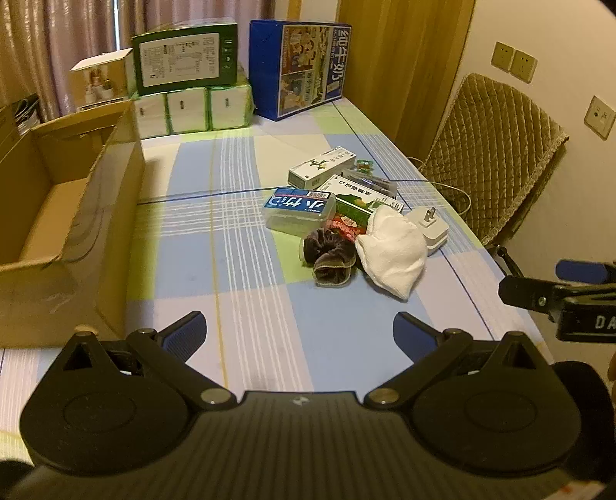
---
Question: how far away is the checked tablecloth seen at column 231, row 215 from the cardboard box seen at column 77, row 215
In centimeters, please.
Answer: 22.4cm

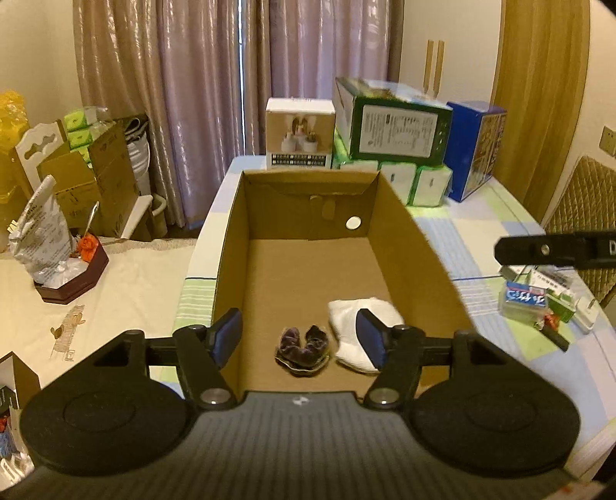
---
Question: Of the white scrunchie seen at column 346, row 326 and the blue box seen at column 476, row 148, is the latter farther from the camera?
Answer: yes

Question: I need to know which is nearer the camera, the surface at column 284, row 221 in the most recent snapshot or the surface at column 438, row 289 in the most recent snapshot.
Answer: the surface at column 438, row 289 in the most recent snapshot

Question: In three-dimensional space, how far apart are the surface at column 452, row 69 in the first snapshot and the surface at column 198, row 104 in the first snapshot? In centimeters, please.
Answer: 89.1cm

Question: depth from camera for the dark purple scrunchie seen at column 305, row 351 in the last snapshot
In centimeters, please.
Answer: 29.1cm

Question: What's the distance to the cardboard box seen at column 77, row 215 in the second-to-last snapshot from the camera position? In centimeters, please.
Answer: 17.6cm

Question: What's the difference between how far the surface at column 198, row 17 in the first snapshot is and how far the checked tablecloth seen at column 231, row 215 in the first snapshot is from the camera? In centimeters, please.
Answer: 64.4cm

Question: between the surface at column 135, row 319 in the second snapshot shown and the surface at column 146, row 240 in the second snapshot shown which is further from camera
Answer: the surface at column 146, row 240 in the second snapshot shown

